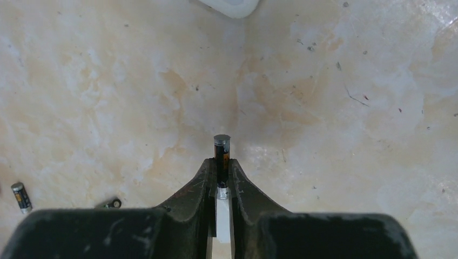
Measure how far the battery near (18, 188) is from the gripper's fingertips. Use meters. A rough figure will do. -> Roughly 0.27 m.
